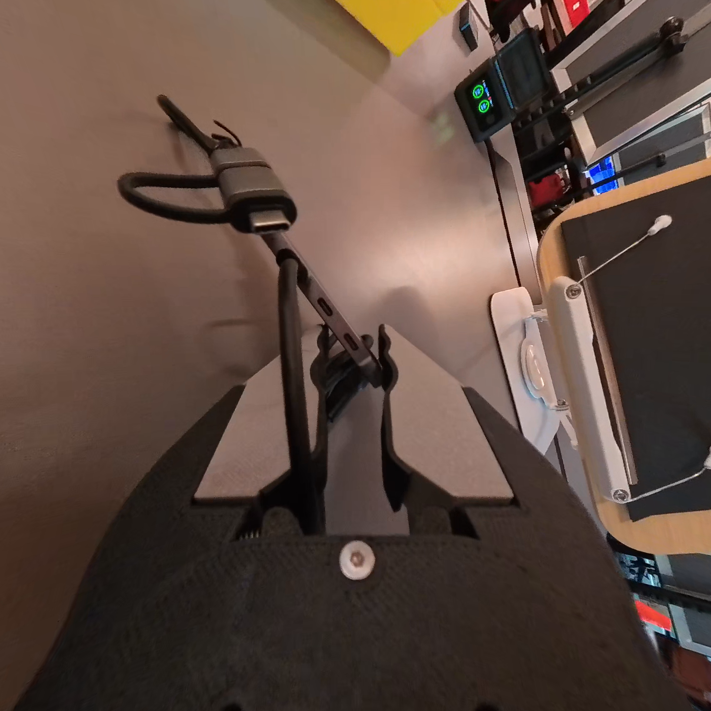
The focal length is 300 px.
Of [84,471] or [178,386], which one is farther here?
[178,386]

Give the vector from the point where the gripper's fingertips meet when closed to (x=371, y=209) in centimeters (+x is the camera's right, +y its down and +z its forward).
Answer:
(1.3, -10.1, 8.3)

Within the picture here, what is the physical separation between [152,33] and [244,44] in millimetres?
56

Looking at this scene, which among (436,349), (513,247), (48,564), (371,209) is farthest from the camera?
(513,247)

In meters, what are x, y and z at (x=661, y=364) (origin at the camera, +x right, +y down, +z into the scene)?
(0.271, 0.008, 0.264)

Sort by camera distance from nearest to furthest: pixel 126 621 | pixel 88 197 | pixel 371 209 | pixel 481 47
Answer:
1. pixel 126 621
2. pixel 88 197
3. pixel 371 209
4. pixel 481 47

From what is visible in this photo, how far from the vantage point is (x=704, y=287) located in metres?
0.25

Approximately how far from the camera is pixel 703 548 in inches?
10.88

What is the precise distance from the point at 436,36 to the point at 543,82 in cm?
15.1

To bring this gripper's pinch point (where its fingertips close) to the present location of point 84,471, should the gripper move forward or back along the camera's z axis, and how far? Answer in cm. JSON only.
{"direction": "back", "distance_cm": 5.0}

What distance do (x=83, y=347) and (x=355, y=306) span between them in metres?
0.14

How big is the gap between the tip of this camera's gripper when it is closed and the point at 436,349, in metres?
0.14

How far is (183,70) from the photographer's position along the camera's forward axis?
0.15 meters

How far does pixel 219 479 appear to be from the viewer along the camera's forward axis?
0.07 m

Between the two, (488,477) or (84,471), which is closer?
(488,477)

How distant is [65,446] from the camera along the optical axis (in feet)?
0.33

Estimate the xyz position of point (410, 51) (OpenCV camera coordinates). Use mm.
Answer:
(61, -332, 326)

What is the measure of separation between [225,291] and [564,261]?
0.29 m

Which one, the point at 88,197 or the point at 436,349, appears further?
the point at 436,349

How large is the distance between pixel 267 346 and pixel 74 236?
0.08 metres

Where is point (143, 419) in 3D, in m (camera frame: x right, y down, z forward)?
(-0.082, 0.025, 0.116)

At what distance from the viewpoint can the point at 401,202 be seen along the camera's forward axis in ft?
0.88

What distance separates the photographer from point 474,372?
31.4cm

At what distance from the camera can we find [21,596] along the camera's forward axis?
0.09 metres

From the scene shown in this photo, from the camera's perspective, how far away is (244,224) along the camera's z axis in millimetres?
89

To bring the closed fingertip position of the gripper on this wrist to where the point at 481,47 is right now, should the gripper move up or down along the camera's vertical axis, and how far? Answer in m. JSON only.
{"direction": "up", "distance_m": 0.518}

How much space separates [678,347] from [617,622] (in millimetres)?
325
